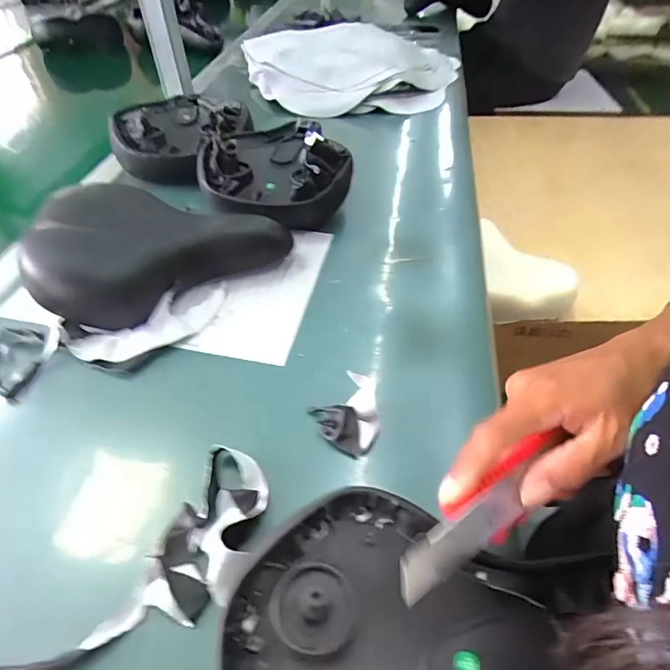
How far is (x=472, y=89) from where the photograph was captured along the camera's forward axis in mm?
1256

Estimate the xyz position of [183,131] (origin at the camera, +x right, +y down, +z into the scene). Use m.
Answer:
(-0.213, -0.286, 0.636)

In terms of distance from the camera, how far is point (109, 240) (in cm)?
43.7

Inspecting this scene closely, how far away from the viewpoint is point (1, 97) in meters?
1.075

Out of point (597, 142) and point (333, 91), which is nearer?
point (333, 91)

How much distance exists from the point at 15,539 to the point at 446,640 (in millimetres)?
296

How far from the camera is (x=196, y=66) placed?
113.2cm

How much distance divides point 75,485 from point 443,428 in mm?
294

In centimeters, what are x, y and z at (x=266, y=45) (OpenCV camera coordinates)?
(-14.5, -61.2, 95.7)

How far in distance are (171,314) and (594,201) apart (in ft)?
3.520

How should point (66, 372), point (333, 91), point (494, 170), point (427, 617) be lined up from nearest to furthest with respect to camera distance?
point (427, 617) → point (66, 372) → point (333, 91) → point (494, 170)

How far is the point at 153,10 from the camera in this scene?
0.723 metres

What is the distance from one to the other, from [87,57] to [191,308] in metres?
0.978

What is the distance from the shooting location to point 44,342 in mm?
415

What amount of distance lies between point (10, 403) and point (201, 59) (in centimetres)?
103.1

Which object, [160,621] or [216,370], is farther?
[216,370]

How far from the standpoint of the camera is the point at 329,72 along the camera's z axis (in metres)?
0.799

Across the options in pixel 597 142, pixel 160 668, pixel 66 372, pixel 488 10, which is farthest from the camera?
pixel 488 10

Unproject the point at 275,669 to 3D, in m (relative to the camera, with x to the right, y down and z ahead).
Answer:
(-0.028, 0.161, 0.218)

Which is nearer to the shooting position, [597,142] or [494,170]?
[494,170]

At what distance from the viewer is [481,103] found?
4.227ft

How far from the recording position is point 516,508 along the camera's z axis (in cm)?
23.9

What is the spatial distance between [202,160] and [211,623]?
0.465 meters
